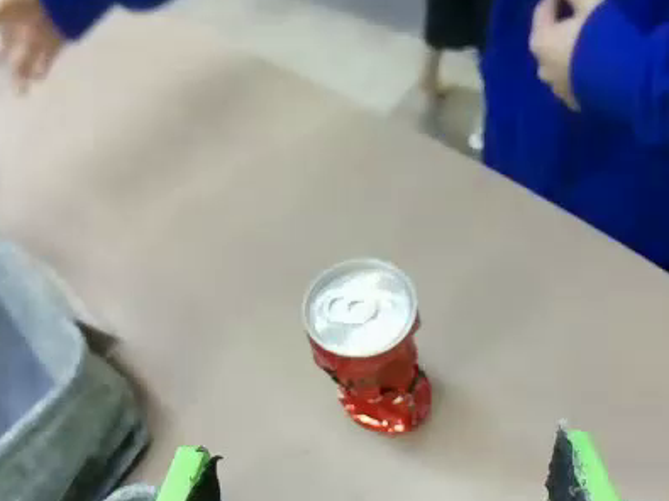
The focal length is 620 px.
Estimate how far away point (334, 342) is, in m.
0.273
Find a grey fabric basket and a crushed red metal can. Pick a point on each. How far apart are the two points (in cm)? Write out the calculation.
Grey fabric basket: at (68, 452), depth ≈ 32.7 cm
Crushed red metal can: at (361, 320), depth ≈ 27.8 cm
Gap in the image plane ≈ 18.9 cm
Depth gap = 32.7 - 27.8 = 4.9 cm
Straight-line distance = √(gap in the image plane² + depth gap²) = √(18.9² + 4.9²) = 19.5 cm
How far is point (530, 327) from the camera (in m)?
0.398
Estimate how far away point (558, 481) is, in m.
0.136
